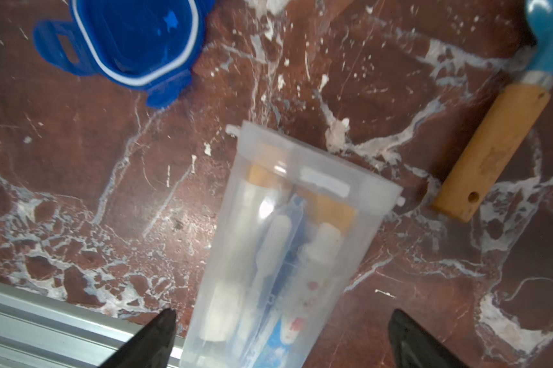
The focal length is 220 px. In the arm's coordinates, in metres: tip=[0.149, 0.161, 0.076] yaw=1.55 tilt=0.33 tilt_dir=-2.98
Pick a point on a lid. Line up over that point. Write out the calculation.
Lid: at (140, 35)
Going straight down, the gripper lands at: (287, 251)
Gap right in the picture ~ -0.101 m
Gap up in the picture ~ 0.141 m
Picture right, in the arm's axes = (cos(yaw), sin(yaw)) = (cos(1.55), sin(1.55)) = (0.021, 1.000)
Picture up, in the arm's axes = (-sin(yaw), cos(yaw)) = (-1.000, 0.021)
Move = gap right * picture right + gap up * picture up = -0.101 * (0.021, 1.000) + 0.141 * (-1.000, 0.021) = (-0.143, -0.098) m
Goal = tip + move = (0.149, 0.161) + (-0.143, -0.098) = (0.006, 0.063) m
Length of the move = sqrt((-0.143)**2 + (-0.098)**2) = 0.173 m
Lined up before moving (within 0.02 m)? 0.173 >= 0.02, so no
